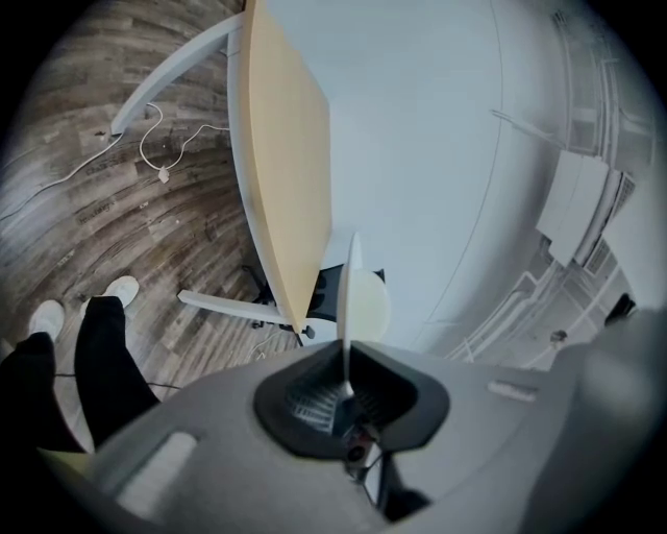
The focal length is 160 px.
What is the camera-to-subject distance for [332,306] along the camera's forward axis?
114.1cm

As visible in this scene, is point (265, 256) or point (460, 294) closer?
point (265, 256)

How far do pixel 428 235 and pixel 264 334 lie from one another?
209.7 cm

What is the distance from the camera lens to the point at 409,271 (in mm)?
1693

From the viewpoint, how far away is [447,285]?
1.807 metres

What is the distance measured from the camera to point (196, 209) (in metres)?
0.761

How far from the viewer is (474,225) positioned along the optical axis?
1283 millimetres

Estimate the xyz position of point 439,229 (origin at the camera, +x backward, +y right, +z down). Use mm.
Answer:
(-1353, 982, -347)

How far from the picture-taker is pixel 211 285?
0.940 metres

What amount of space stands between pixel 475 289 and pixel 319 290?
223.8 centimetres

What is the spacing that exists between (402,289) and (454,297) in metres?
0.910

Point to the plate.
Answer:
[353, 304]

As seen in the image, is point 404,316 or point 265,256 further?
point 404,316

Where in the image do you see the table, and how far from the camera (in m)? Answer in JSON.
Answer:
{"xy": [282, 158], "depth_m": 0.377}

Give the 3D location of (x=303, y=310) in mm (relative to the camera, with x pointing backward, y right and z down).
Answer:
(-670, -150, 197)

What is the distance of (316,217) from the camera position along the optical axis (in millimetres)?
816

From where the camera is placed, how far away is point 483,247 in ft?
4.674

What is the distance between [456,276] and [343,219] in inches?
62.91

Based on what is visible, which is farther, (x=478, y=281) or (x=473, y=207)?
(x=478, y=281)
